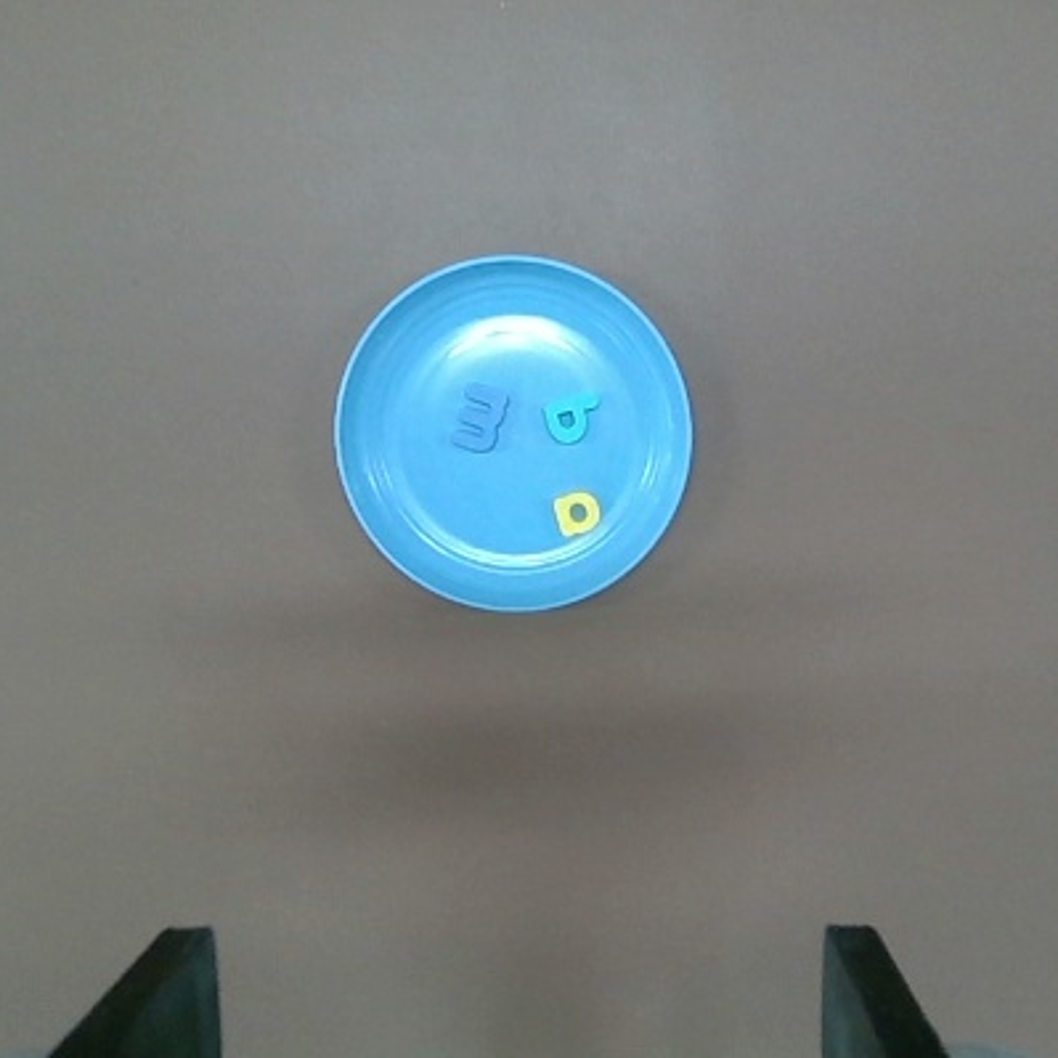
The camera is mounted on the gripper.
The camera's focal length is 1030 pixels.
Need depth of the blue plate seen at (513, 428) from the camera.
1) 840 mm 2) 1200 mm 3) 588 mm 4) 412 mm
3)
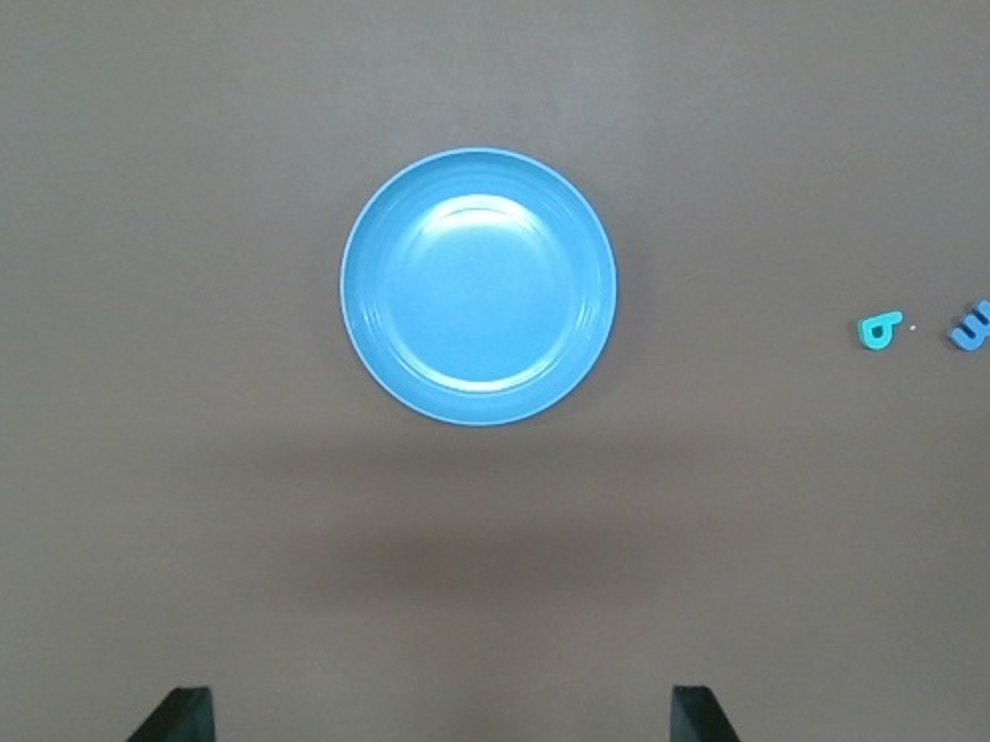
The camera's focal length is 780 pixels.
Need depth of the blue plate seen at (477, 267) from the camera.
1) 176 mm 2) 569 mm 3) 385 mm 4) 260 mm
2)
